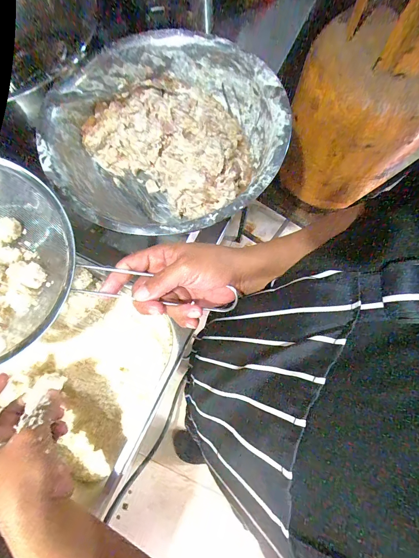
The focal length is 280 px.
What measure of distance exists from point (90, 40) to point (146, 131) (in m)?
0.146

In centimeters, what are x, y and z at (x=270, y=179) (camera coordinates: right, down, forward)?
(7.8, -12.8, 35.5)

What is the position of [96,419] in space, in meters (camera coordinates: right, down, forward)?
(-0.142, 0.176, 0.344)

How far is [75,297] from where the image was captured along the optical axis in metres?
0.339

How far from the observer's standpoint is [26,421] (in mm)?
244

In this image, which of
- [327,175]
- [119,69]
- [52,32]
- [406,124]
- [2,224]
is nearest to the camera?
[2,224]

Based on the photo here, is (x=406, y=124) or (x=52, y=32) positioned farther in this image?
(x=406, y=124)

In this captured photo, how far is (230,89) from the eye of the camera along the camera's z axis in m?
0.462

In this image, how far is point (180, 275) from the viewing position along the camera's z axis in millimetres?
250

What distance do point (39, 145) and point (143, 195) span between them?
0.161m

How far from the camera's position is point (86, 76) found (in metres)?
0.429

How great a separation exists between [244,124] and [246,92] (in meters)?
0.046

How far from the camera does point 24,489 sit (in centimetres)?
21.0

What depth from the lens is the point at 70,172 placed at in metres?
0.407

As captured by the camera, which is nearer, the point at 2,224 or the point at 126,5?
the point at 2,224

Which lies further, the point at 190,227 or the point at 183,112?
the point at 183,112

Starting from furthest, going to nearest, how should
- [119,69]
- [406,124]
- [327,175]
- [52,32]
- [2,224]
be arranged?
[327,175]
[406,124]
[119,69]
[52,32]
[2,224]

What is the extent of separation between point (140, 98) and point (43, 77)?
13.5 centimetres

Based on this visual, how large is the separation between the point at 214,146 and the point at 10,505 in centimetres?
45.5

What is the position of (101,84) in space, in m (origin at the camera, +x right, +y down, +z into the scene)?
(-0.176, -0.316, 0.446)

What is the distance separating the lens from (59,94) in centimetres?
40.1

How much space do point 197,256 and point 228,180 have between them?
199 mm

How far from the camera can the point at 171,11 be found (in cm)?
42.0
